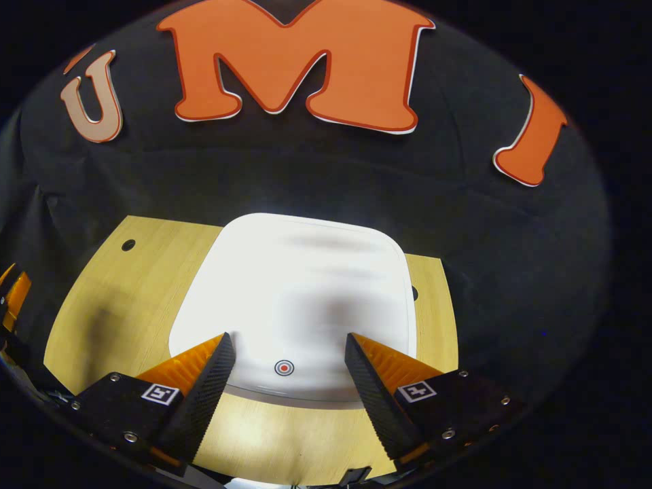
**Give me the range from the camera to point (287,91). Give it in centimeters. Answer in JSON.**
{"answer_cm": 19.7}

**Does point (110,211) lie beyond 30 centimetres of the camera? Answer in JSON.**
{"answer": true}

**Am I right that point (122,371) is closer to the camera than point (432,322), or not? Answer in JSON.**
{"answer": true}

**Depth of point (144,263) from the viewer (centimeters)? Answer in JSON.**
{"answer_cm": 37.6}

**what is distance of point (103,197) to the camera
Give it in centimeters. Answer in JSON.**
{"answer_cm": 34.1}

**Estimate how far point (287,91) lies from point (432,322) in the physical scene. Give it in centimeters. Answer in JSON.**
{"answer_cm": 52.8}

**From this vantage point, how far off is point (424,193) (centimeters)? Answer in JSON.**
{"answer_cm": 35.8}

**Give the 3D distance separating point (424,193) and point (110,211). Give it in centimeters. Answer in JSON.**
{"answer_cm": 79.6}

